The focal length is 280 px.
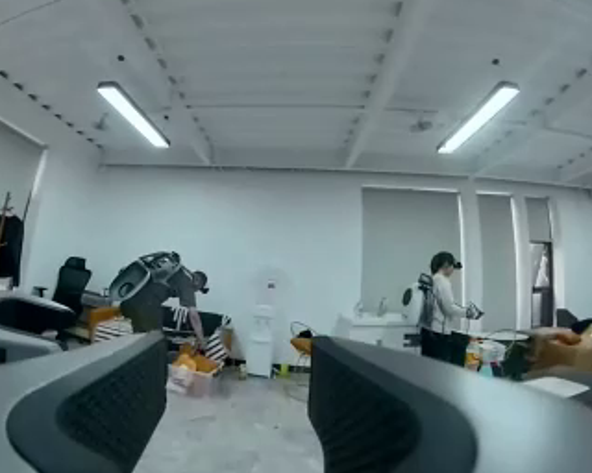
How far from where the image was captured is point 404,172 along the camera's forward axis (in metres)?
3.627

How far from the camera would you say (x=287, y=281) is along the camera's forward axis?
3.560 m

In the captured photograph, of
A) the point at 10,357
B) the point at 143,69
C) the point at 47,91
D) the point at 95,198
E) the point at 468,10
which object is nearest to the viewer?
the point at 10,357

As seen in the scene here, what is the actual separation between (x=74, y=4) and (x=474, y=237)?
508.0cm

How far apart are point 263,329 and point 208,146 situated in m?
2.422

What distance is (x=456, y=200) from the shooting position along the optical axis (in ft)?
12.843

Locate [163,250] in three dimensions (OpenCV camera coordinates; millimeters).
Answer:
(-1778, 223, 3506)

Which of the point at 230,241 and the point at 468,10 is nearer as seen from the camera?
the point at 468,10

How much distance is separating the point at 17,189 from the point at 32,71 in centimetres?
153.0

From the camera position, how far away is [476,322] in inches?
142.05

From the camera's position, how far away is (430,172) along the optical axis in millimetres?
3614

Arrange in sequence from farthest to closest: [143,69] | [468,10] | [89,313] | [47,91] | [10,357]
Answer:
1. [89,313]
2. [47,91]
3. [143,69]
4. [468,10]
5. [10,357]

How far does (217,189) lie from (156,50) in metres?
2.138

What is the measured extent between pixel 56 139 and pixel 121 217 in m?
1.426

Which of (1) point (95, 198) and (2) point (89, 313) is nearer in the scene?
(2) point (89, 313)

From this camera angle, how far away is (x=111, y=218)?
3502mm

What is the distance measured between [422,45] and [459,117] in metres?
1.216

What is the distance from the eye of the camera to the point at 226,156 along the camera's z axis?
3590 mm

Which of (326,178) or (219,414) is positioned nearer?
(219,414)

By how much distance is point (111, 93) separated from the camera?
166.7cm

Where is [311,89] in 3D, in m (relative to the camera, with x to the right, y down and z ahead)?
(0.176, -1.316, 2.312)

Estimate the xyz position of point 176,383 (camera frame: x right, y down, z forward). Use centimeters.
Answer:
(-105.6, 141.1, 233.1)

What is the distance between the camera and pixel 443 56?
5.863ft
